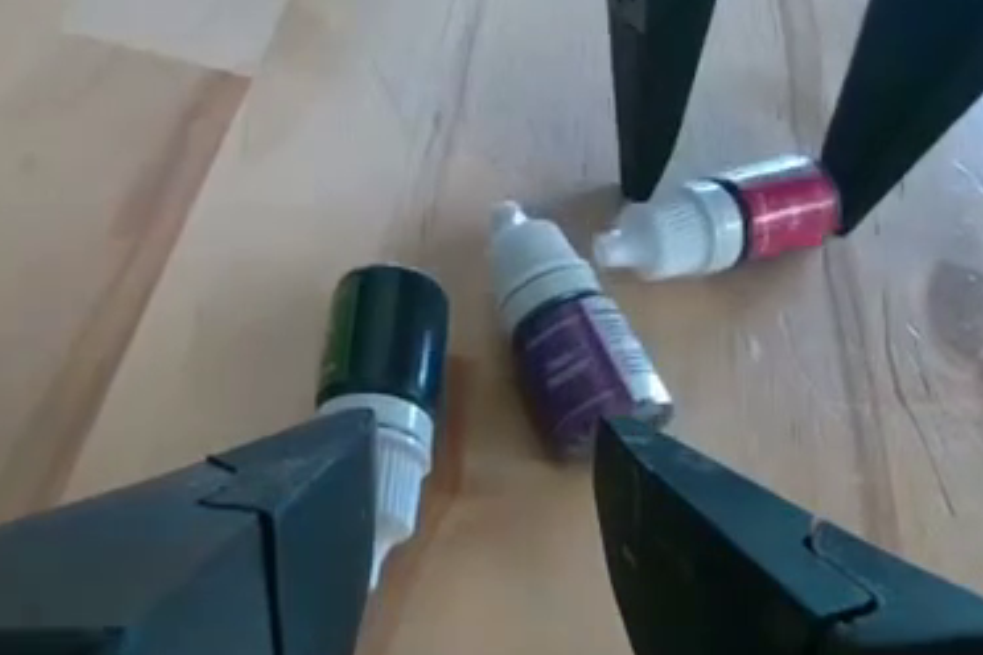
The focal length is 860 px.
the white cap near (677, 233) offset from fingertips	right by 1.5 inches, then up by 0.5 inches, then forward by 2.2 inches
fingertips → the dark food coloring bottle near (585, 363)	1.4 inches
